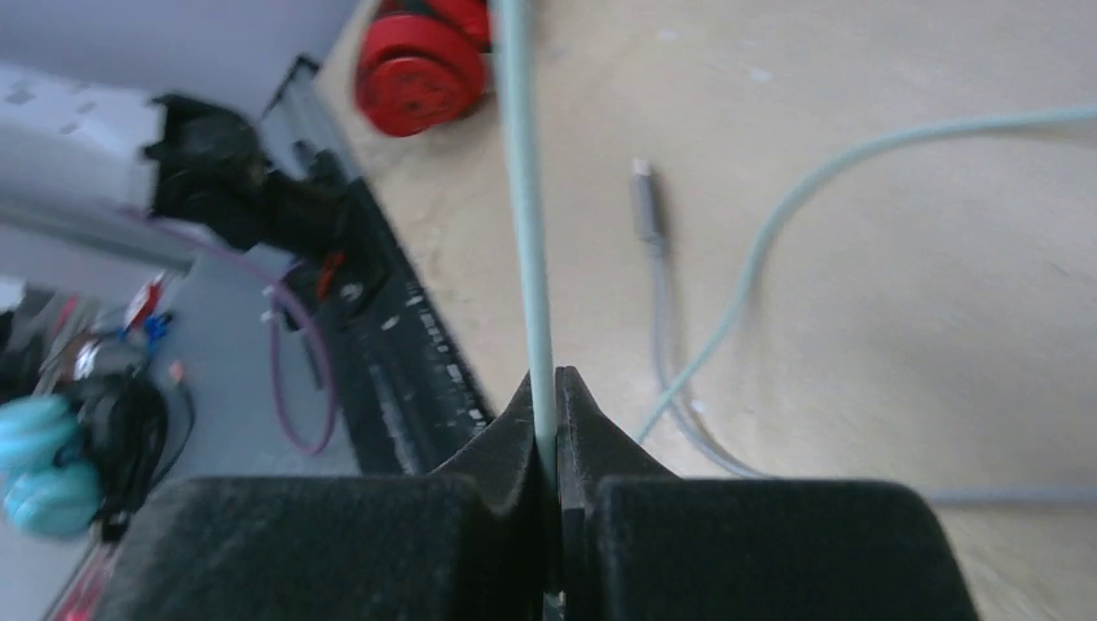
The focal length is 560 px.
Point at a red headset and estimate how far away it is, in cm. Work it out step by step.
Pixel: (421, 78)
Endpoints: (357, 68), (484, 68)
Size in pixels = 484 - 357 = 127 px
Actual size ≈ 8.9 cm
Depth = focal length × actual size / size in pixels = 560 × 8.9 / 127 = 39.2 cm
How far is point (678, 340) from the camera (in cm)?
27.2
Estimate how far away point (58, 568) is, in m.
0.763
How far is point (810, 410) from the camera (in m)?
0.228
